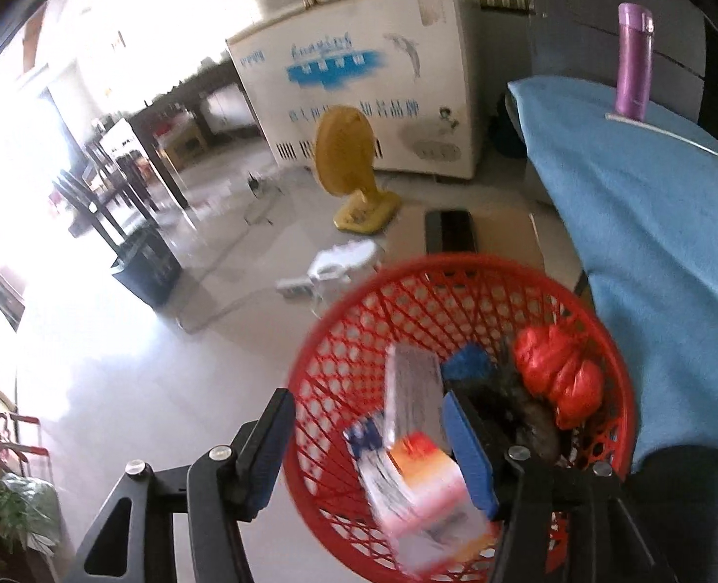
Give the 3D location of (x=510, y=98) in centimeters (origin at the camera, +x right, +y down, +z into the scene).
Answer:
(21.8, -29.0, 33.8)

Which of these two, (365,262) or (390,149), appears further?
(390,149)

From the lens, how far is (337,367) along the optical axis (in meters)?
0.228

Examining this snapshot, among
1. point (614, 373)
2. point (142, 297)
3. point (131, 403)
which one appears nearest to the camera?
point (614, 373)

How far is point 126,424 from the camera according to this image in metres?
0.868

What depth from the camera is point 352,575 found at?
0.471 metres

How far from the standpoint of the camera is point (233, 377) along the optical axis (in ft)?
2.911

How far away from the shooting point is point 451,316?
0.247 m

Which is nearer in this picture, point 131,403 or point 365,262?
point 365,262

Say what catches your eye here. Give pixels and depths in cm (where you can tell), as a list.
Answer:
- blue scrap (468,363): 24.0 cm
- yellow fan (346,160): 96.4 cm
- red mesh basket (467,261)
- chest freezer (367,77): 93.8 cm
- power strip (338,268): 74.5 cm
- crumpled red bag (560,373): 15.4 cm

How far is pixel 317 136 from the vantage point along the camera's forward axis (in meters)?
0.872

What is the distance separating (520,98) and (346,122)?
711mm

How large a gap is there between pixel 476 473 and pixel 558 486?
0.082 feet

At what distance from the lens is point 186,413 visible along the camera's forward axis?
0.844 meters

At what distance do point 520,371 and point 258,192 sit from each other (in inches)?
65.32

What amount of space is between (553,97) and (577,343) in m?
0.406

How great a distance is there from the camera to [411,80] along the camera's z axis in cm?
87.9

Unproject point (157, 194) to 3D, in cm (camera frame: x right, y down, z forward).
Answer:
(-183.6, -92.2, 222.6)
